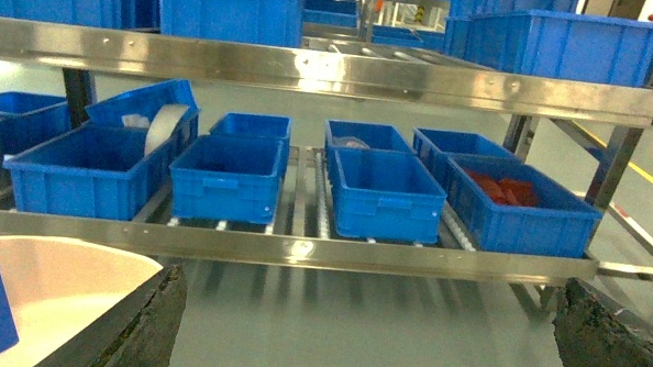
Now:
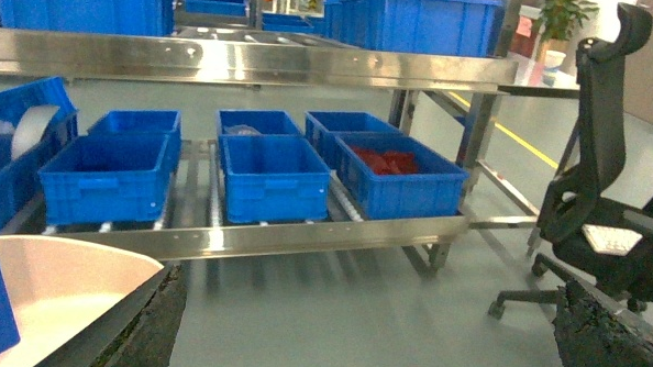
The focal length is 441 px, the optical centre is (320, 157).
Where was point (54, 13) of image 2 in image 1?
[205, 22]
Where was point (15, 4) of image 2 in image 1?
[174, 14]
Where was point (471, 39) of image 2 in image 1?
[626, 66]
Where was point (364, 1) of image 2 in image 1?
[502, 20]
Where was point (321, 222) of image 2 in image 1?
[430, 247]
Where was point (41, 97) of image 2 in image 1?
[173, 96]
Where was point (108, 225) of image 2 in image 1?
[224, 224]
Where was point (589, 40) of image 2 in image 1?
out of view
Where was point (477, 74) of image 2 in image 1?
[629, 105]
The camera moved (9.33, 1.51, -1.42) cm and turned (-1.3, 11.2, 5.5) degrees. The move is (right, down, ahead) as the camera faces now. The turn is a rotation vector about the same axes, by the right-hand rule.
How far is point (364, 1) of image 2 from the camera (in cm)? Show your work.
Same point in image 1: (502, 20)
Lens distortion: small
With the camera's turn undone = (502, 20) rotated by (1.3, -11.2, -5.5) degrees = (395, 5)
Parallax in x = 395 − 364 = 31 px
Pixels from centre = 395 − 320 = 75 px
Depth = (focal length × move right − pixels from centre × move ahead) ÷ parallax = (441 × 9.33 − 75 × (-1.42)) ÷ 31 = (4114.53 − (-106.5)) ÷ 31 = 4221.03 ÷ 31 = 136.2 cm
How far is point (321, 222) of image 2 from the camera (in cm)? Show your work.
Same point in image 1: (430, 247)
Lens distortion: small
With the camera's turn undone = (430, 247) rotated by (1.3, -11.2, -5.5) degrees = (349, 228)
Parallax in x = 349 − 321 = 28 px
Pixels from centre = 349 − 320 = 29 px
Depth = (focal length × move right − pixels from centre × move ahead) ÷ parallax = (441 × 9.33 − 29 × (-1.42)) ÷ 28 = (4114.53 − (-41.18)) ÷ 28 = 4155.71 ÷ 28 = 148.4 cm
